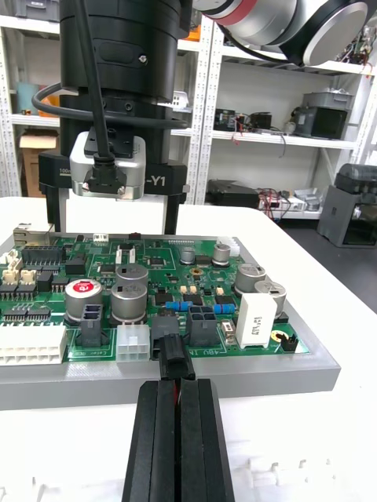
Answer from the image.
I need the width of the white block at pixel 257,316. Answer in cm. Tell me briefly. 1.6 cm wide.
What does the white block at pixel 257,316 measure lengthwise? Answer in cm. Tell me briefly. Roughly 2.6 cm.
